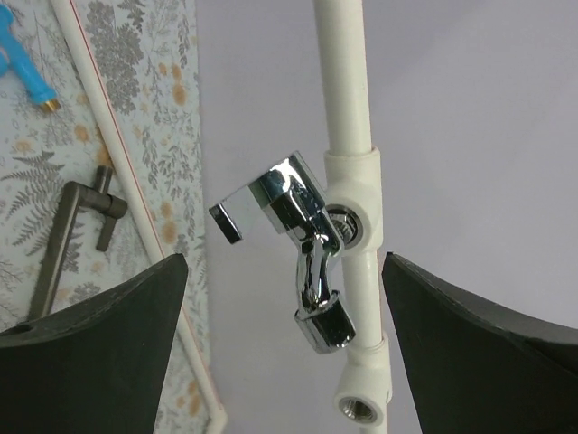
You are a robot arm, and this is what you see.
Within 4 cm, is the end effector aimed at the white pipe seen at column 338, row 17? Answer yes or no. No
Which way is the dark grey faucet seen at column 77, row 194 from the fingertips, left or right, and how far (cm)? A rough figure will do. Digits only. Count right as positive. -26
How far must the fingertips go to be at the shiny silver faucet seen at column 287, row 193 (cm)? A rough figure will do. Digits only. 3
Would the gripper still be short of the dark grey faucet seen at column 77, row 194 after advancing 40 cm in the direction it points? Answer yes or no. No
